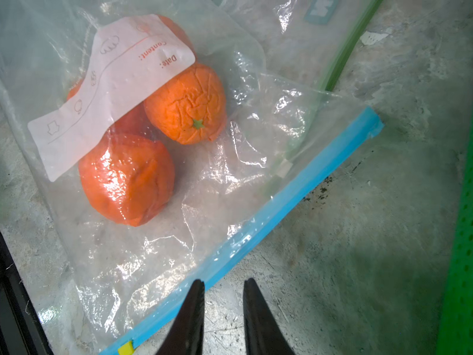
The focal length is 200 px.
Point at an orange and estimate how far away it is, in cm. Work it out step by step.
Pixel: (185, 107)
Opposite edges: (161, 131), (223, 88)
Span in the image = √((223 - 161)² + (131 - 88)²) = 75 px
Real span ≈ 6.0 cm
Depth = focal length × real span / span in the image = 200 × 6.0 / 75 = 16.0 cm
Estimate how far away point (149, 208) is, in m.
0.168
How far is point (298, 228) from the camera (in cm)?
15.4
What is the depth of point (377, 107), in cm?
16.1
